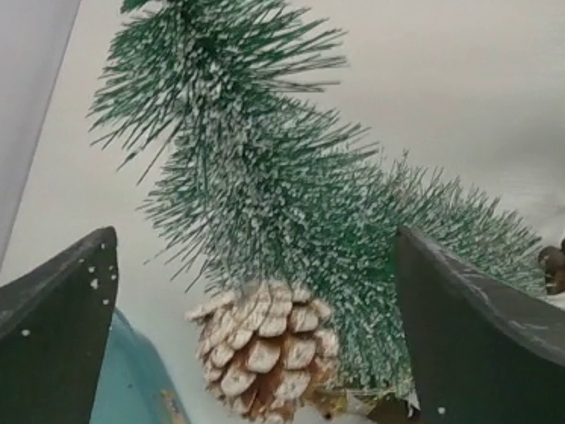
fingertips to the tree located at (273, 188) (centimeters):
5.7
